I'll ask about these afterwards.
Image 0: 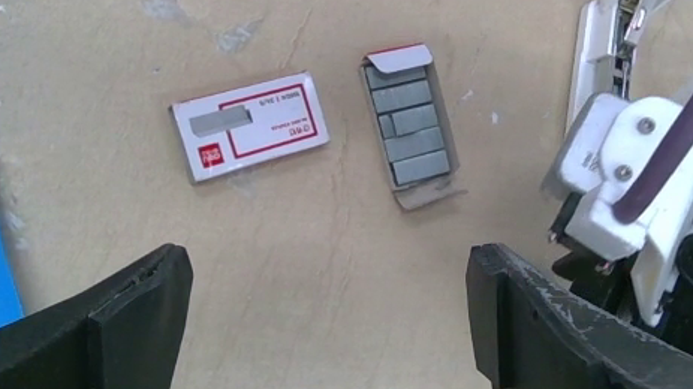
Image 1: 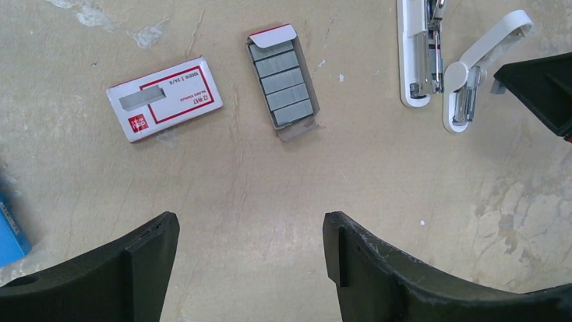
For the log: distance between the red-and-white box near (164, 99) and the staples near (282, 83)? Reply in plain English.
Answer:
My estimate is 3.5 inches.
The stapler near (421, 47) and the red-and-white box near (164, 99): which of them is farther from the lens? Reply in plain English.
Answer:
the stapler
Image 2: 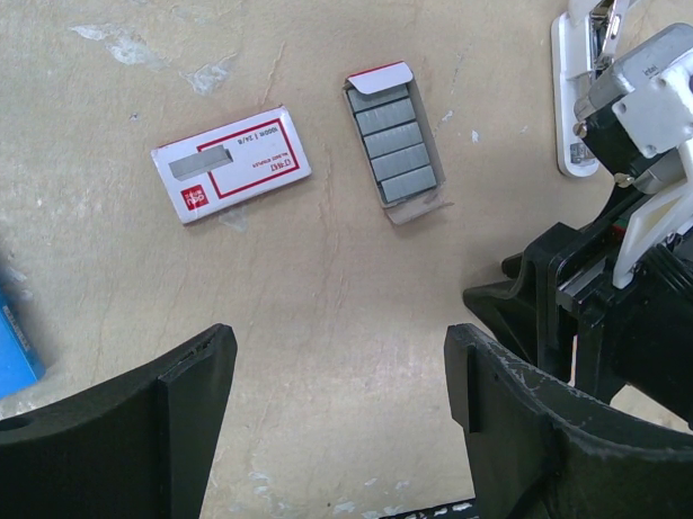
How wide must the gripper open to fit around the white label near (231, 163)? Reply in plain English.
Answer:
Around 1.4 inches across.
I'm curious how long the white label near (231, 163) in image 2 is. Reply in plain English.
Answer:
It's about 2.7 inches long.
